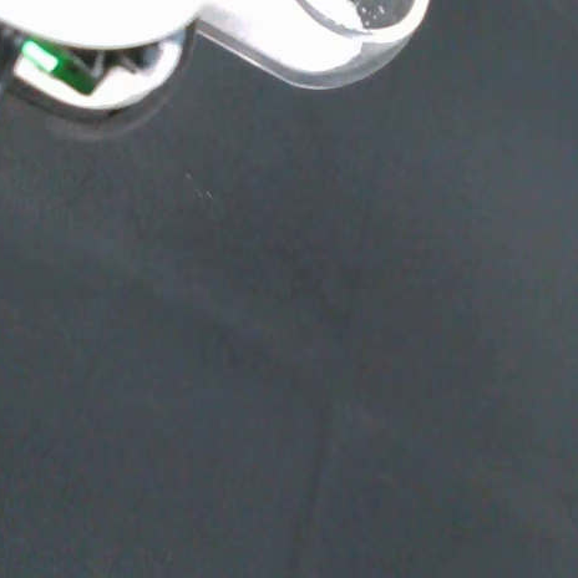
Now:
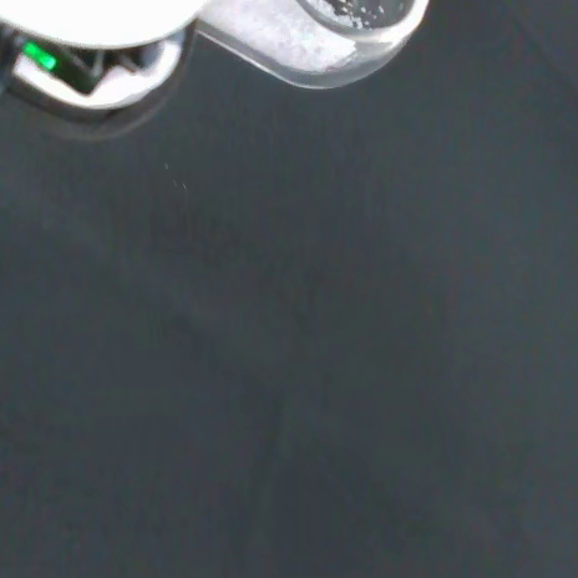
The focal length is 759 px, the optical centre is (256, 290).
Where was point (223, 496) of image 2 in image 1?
[280, 505]
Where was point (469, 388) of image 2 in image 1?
[534, 380]
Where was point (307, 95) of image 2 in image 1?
[333, 97]
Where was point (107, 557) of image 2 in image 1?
[165, 572]
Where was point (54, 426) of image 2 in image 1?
[101, 442]
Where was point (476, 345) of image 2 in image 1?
[538, 336]
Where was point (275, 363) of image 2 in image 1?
[324, 366]
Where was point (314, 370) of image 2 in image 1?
[365, 372]
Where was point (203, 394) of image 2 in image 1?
[251, 402]
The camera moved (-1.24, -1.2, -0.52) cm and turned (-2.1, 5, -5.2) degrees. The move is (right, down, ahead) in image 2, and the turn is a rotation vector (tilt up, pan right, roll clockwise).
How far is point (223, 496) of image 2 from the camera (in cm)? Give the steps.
Same point in image 1: (280, 505)
Lens distortion: small
Without the rotation = (280, 505) rotated by (2.1, -5, 5.2) degrees = (196, 474)
Parallax in x = 196 − 223 = -27 px
Pixels from centre = 196 − 256 = -60 px
Depth = (focal length × move right − pixels from centre × move ahead) ÷ parallax = (759 × (-1.24) − (-60) × (-0.52)) ÷ (-27) = (-941.16 − 31.2) ÷ (-27) = -972.36 ÷ (-27) = 36.0 cm
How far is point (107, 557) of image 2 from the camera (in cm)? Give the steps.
Same point in image 1: (165, 572)
Lens distortion: small
Without the rotation = (165, 572) rotated by (2.1, -5, 5.2) degrees = (74, 533)
Parallax in x = 74 − 107 = -33 px
Pixels from centre = 74 − 256 = -182 px
Depth = (focal length × move right − pixels from centre × move ahead) ÷ parallax = (759 × (-1.24) − (-182) × (-0.52)) ÷ (-33) = (-941.16 − 94.64) ÷ (-33) = -1035.8 ÷ (-33) = 31.4 cm
